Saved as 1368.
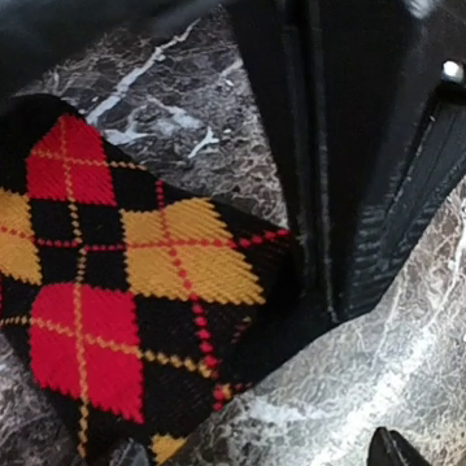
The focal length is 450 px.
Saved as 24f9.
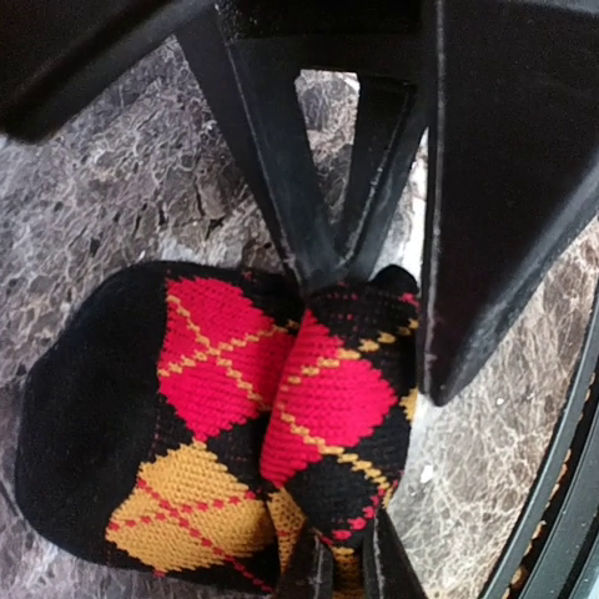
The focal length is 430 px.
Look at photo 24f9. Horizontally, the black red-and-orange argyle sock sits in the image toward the left.
